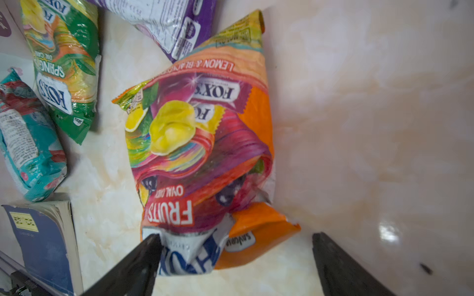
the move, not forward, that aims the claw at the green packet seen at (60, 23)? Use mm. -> 161 mm to the left and 116 mm up.
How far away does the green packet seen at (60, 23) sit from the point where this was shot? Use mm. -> 154 mm.
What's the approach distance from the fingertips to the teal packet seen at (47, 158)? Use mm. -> 114 mm.
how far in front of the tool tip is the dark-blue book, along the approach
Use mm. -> 111 mm.
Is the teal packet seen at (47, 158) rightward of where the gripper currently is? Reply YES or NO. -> NO.
